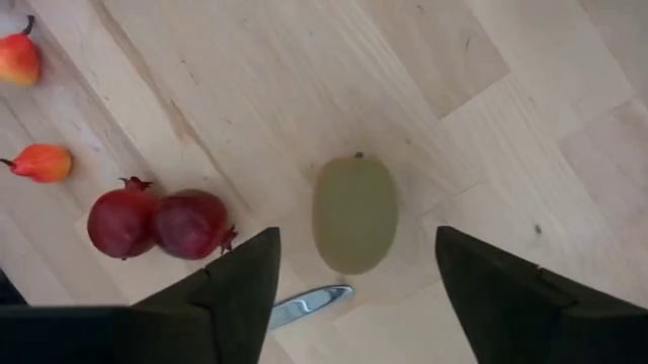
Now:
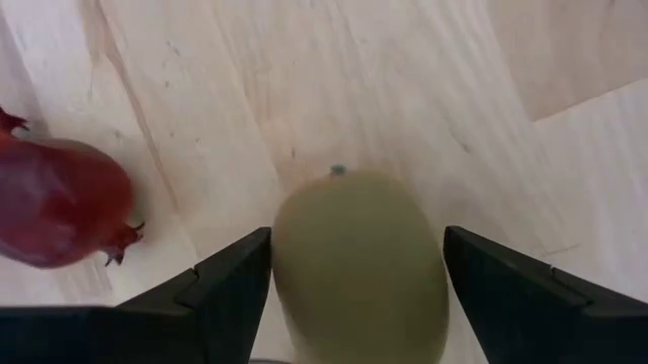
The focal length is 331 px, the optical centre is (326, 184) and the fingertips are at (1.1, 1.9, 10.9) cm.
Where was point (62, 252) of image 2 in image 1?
[202, 250]
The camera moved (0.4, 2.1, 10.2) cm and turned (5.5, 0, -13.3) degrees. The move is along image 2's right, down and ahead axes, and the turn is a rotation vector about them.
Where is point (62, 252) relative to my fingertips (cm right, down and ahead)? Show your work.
Same point in image 1: (202, 250)
Lens distortion: small
Without the rotation = (202, 250) rotated by (-5.5, 0, 13.3) degrees = (184, 252)
Parallax in x = 184 − 62 = 122 px
Pixels from centre = 184 − 326 = -142 px
Depth = (focal length × move right − pixels from centre × move ahead) ÷ parallax = (331 × 0.4 − (-142) × 10.2) ÷ 122 = (132.4 − (-1448.4)) ÷ 122 = 1580.8 ÷ 122 = 13.0 cm
Right of the camera = (x − centre x) × depth ÷ focal length = (62 − 326) × 13.0 ÷ 331 = -10.4 cm
Down from the camera = (y − centre y) × depth ÷ focal length = (252 − 184) × 13.0 ÷ 331 = 2.7 cm
From the fingertips = (right, down, depth) − fingertips = (-10.4, 2.7, 13.0) − (1.1, 1.9, 10.9) = (-11.5, 0.8, 2.1) cm
Between the fingers? no
